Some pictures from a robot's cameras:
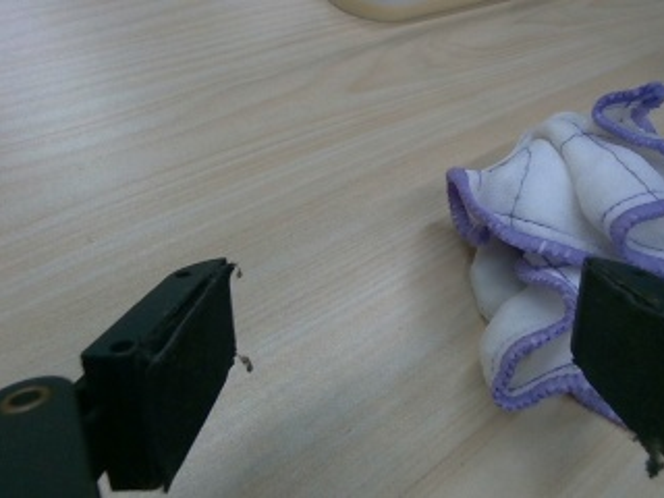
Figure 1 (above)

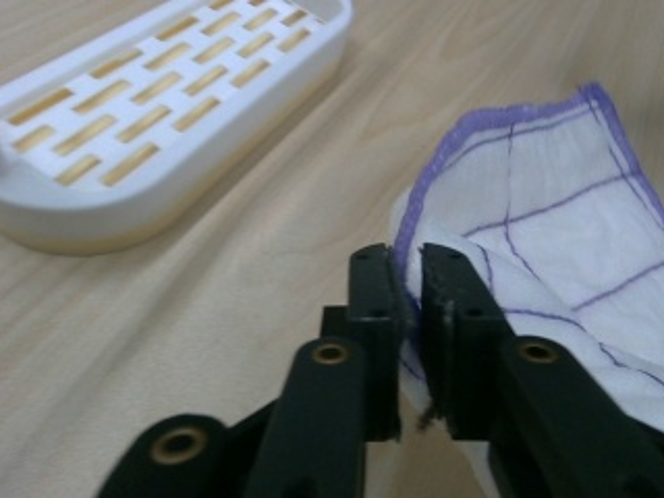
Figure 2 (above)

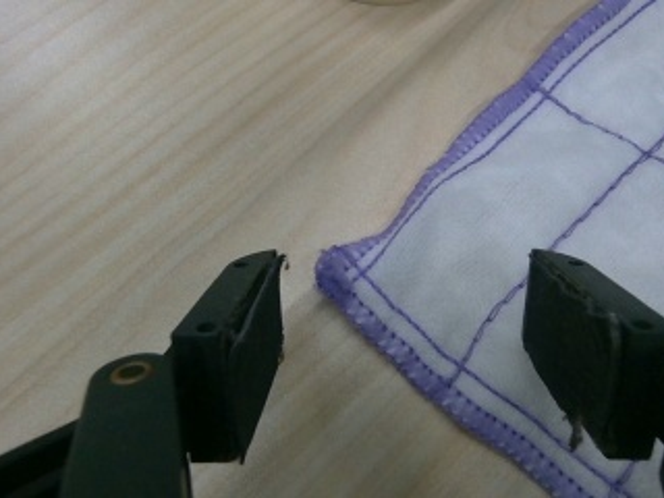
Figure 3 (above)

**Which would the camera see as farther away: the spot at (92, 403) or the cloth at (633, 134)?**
The cloth at (633, 134) is the more distant one.

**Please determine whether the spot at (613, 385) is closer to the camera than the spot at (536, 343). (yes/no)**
yes

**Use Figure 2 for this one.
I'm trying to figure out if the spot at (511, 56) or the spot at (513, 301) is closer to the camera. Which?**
That's the spot at (513, 301).

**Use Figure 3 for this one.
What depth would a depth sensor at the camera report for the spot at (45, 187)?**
It's about 140 millimetres away.

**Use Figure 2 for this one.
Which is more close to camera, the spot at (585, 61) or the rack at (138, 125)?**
Going with the rack at (138, 125).

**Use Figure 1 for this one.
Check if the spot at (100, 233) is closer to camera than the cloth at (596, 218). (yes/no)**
no

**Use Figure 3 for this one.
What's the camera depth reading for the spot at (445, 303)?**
Around 121 millimetres.

